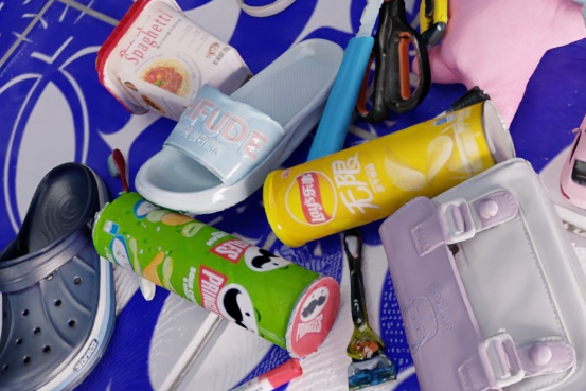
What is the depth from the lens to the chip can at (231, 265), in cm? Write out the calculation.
Opposite edges: (93, 221), (331, 325)
True size across the line of sight ≈ 23.0 cm
Apparent size = √((331 − 93)² + (325 − 221)²) = 260 px
Focal length ≈ 970 px
Depth = focal length × true size ÷ apparent size = 970 × 23.0 ÷ 260 = 85.8 cm
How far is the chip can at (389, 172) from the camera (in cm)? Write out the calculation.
Opposite edges: (267, 217), (509, 132)
True size across the line of sight ≈ 22.1 cm
Apparent size = √((509 − 267)² + (217 − 132)²) = 256 px
Depth = focal length × true size ÷ apparent size = 970 × 22.1 ÷ 256 = 83.7 cm
